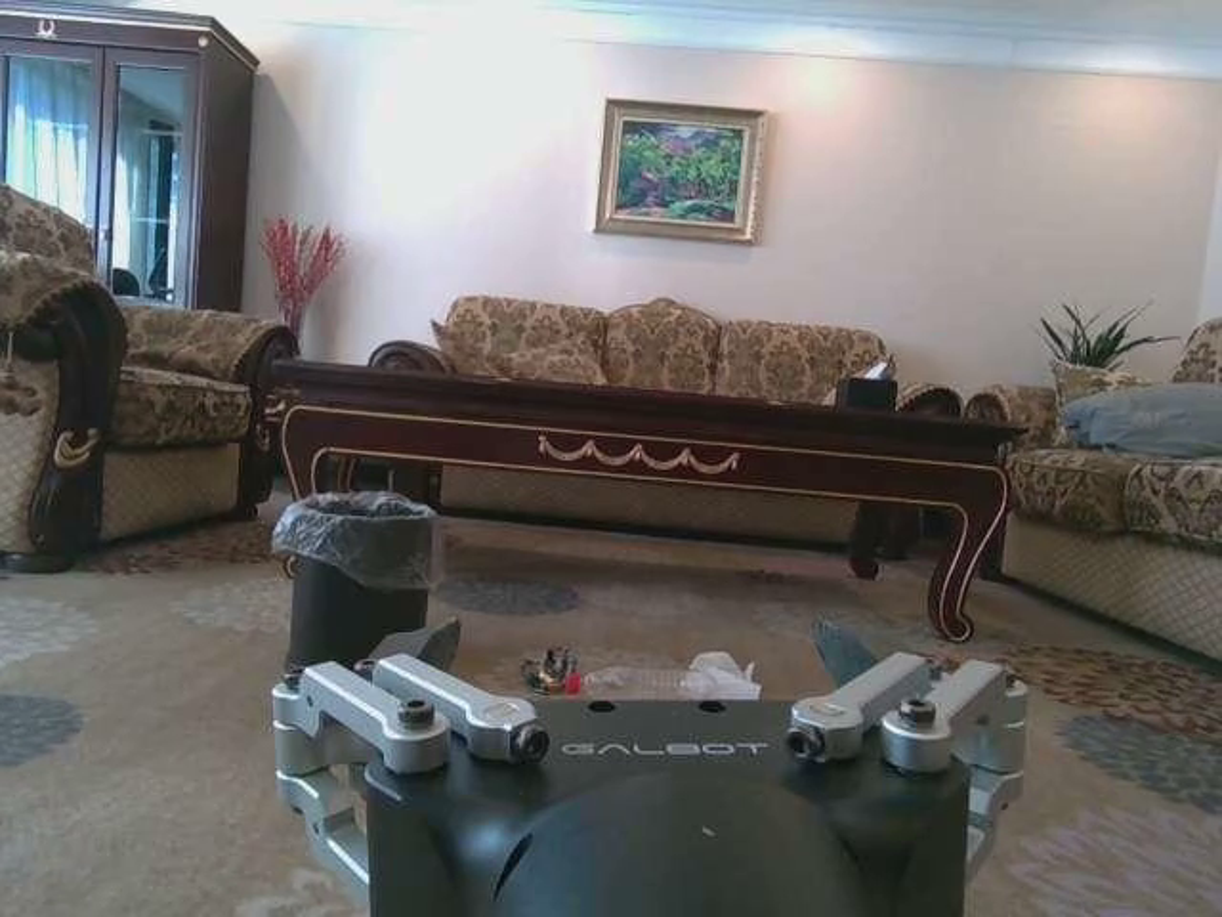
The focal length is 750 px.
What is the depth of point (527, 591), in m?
1.869
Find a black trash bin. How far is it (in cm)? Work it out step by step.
Location: (363, 554)
Edges: (294, 581), (433, 575)
Span in pixels = √((433 - 294)² + (581 - 575)²) = 139 px
Physical span ≈ 21.3 cm
Depth = focal length × physical span / span in pixels = 750 × 21.3 / 139 = 114.9 cm
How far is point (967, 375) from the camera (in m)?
3.750
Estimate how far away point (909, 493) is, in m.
1.722
